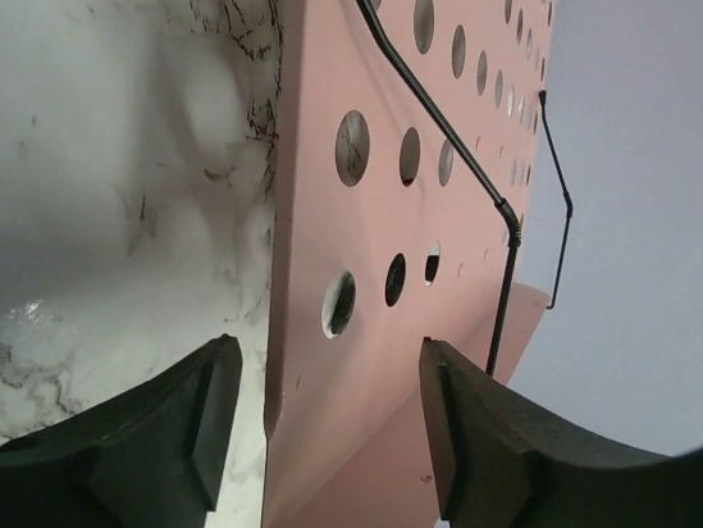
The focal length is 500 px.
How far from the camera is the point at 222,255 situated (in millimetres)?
184

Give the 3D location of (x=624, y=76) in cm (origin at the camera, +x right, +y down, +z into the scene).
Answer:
(26.1, -17.9, 48.2)

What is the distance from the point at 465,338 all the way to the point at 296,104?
0.745ft

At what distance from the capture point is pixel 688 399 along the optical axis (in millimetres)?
717

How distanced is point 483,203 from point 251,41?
0.576 ft

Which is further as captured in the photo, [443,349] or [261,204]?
[261,204]

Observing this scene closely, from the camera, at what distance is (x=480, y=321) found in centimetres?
34.4

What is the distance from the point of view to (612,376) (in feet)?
2.53

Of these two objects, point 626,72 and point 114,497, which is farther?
point 626,72

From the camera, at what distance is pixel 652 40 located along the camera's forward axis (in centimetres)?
45.0

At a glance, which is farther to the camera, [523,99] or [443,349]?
[523,99]

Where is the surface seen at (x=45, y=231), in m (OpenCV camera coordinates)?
(-0.073, -0.008, 0.119)

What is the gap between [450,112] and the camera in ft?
0.67

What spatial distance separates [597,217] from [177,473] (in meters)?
0.61

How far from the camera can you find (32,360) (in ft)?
0.43

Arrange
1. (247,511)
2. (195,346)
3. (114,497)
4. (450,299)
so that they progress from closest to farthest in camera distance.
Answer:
(114,497) → (195,346) → (450,299) → (247,511)

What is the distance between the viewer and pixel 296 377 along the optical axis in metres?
0.13

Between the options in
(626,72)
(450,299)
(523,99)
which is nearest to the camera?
(450,299)

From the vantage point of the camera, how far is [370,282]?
0.522 feet

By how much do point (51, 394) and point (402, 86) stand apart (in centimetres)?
13.7

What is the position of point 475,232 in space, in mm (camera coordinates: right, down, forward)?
(70, -18, 286)

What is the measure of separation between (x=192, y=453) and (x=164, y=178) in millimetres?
80

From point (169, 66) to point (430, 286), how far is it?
0.14m
